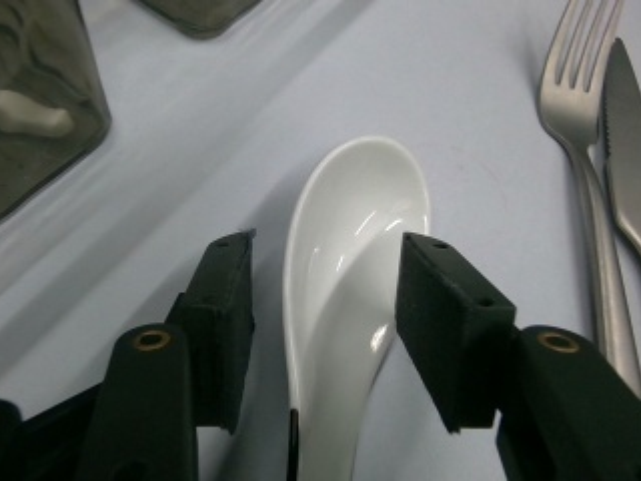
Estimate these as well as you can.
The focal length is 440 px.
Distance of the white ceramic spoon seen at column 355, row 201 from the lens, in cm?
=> 11.2 centimetres.
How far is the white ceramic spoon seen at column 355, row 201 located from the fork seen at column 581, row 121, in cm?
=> 10.4 centimetres.
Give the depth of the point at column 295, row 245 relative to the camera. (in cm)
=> 9.7 centimetres.
